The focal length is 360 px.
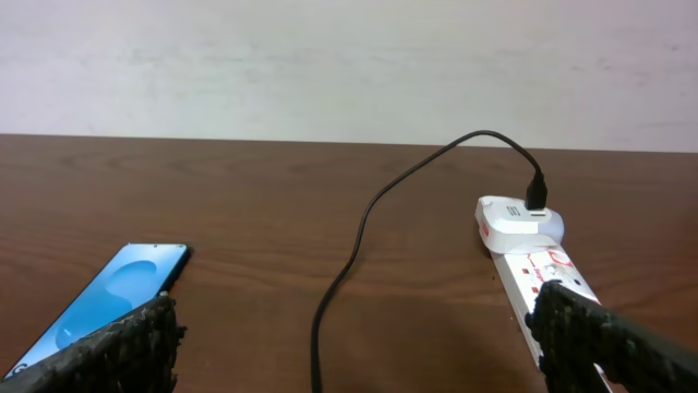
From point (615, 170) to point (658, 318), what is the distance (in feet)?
1.000

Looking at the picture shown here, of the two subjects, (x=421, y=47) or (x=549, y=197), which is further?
(x=421, y=47)

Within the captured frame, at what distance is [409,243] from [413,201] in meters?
0.087

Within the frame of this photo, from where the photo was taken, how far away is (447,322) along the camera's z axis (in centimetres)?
29.7

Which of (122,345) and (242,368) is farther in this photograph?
(242,368)

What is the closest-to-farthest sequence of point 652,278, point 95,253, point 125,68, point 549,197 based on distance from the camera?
point 652,278 → point 95,253 → point 549,197 → point 125,68

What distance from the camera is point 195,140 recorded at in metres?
0.647

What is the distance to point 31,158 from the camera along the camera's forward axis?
0.586 meters

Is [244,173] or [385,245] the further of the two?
[244,173]

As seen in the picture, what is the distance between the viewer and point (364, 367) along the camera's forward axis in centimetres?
26.4

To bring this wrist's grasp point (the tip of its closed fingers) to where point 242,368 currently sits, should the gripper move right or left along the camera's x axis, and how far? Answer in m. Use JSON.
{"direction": "left", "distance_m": 0.077}

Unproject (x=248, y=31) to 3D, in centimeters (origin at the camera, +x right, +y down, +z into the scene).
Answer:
(-15.2, -25.5, 54.7)

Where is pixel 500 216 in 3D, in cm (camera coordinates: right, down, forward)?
(14.4, 2.0, 32.8)

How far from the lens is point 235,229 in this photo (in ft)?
1.354

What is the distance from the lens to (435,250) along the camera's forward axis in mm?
378

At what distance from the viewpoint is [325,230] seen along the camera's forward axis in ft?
1.340

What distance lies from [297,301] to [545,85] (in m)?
0.502

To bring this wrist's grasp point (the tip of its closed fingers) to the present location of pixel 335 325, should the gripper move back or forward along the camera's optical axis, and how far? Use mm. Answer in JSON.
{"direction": "forward", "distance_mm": 201}

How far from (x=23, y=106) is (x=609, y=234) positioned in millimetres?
958

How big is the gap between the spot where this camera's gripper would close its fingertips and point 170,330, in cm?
4.5

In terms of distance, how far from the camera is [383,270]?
0.352 metres

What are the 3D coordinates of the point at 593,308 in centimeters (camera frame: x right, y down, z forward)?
(5.3, 2.4, 7.4)

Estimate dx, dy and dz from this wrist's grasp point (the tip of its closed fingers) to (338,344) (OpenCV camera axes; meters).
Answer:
(-0.005, 0.084, 0.186)

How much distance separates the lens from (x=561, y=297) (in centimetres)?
8.2

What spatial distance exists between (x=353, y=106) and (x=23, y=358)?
499 millimetres

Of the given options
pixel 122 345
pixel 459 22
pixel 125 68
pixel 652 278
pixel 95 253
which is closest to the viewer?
pixel 122 345

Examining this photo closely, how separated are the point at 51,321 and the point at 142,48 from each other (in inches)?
17.78
